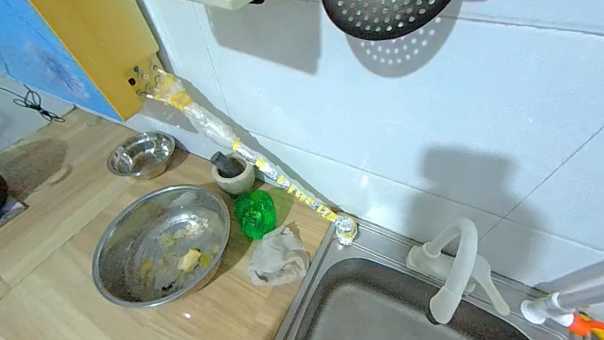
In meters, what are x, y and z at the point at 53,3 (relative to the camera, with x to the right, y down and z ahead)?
(-0.363, -0.243, 0.372)

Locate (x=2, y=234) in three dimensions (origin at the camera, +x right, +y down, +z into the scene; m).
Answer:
(-0.905, 0.195, 0.770)

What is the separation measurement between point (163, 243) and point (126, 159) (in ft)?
1.198

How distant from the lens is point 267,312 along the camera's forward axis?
551mm

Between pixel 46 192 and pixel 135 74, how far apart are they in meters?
0.654

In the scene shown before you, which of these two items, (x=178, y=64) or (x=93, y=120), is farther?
(x=93, y=120)

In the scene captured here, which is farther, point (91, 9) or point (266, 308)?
point (266, 308)

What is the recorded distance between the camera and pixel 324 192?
69.2 centimetres

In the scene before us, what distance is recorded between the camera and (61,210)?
0.809 m

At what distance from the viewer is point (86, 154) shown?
3.433 feet

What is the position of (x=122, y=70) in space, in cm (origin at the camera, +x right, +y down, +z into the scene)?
(-35.4, -19.6, 50.2)

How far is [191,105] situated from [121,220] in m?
0.330

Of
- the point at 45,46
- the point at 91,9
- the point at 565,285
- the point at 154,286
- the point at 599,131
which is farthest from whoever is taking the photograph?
the point at 45,46

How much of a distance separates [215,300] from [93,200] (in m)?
0.563

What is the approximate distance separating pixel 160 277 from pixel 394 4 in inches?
27.25

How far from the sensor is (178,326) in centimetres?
54.2

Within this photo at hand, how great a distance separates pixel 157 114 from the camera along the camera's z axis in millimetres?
896

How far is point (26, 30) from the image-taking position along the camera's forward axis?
74.0 cm

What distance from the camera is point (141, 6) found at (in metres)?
0.488

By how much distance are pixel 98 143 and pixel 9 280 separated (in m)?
0.563

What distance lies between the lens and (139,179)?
820mm

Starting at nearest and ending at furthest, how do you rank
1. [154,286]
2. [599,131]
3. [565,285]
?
1. [599,131]
2. [565,285]
3. [154,286]

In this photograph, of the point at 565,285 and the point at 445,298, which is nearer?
the point at 445,298
